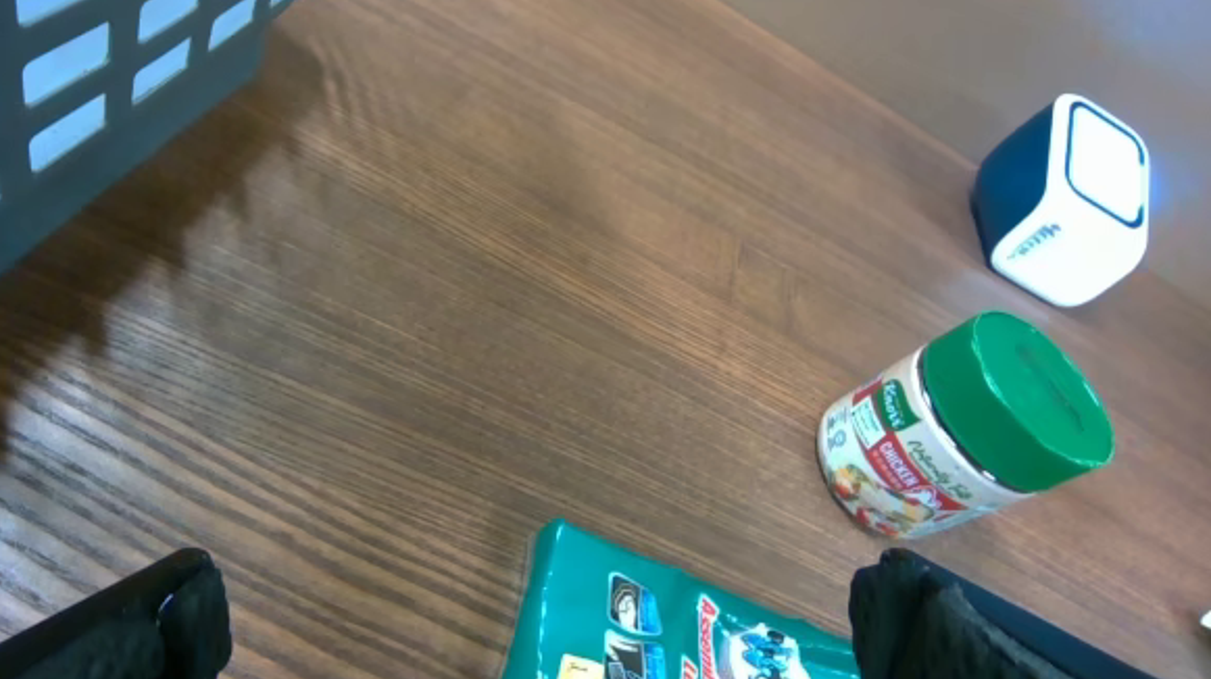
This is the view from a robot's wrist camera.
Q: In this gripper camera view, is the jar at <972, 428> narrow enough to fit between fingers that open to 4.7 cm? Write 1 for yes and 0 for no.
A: 0
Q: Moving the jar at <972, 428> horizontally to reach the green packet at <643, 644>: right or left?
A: Left.
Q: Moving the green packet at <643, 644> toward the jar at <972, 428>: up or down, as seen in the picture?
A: Up.
